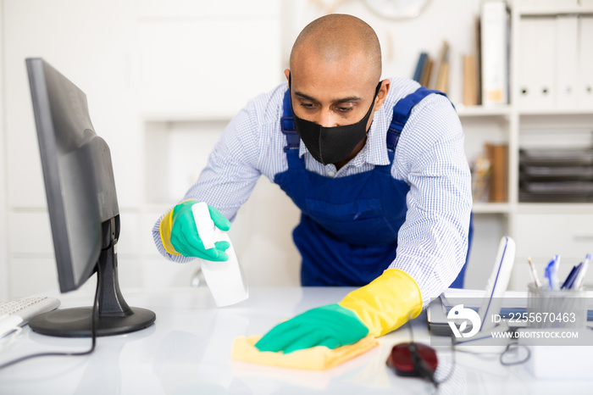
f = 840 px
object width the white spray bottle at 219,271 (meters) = 0.057
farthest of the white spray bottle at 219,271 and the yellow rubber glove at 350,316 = white spray bottle
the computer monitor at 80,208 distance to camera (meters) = 1.086
